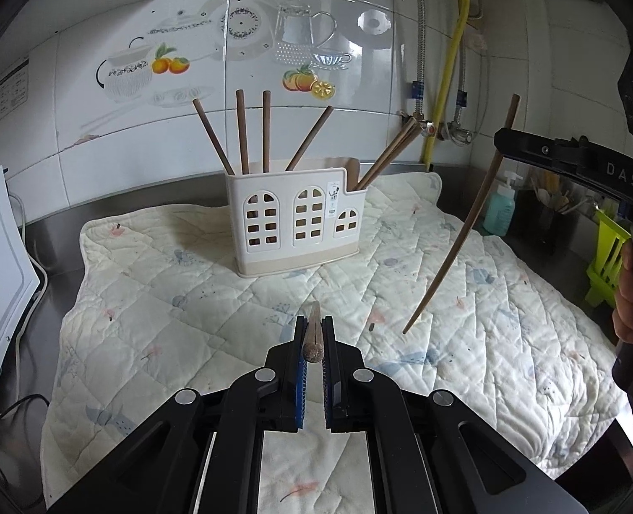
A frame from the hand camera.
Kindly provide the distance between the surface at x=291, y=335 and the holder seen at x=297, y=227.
Best guess: 14.1 cm.

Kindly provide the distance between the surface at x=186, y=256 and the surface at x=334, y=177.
Best guess: 26.1 cm.

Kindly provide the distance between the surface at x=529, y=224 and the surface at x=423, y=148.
Best guess: 35.2 cm.

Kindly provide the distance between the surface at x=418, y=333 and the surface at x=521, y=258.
Best guess: 37.4 cm.

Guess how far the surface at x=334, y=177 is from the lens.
The camera is 32.0 cm from the surface at x=334, y=177.

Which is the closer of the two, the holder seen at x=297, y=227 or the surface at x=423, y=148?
The holder seen at x=297, y=227 is nearer.

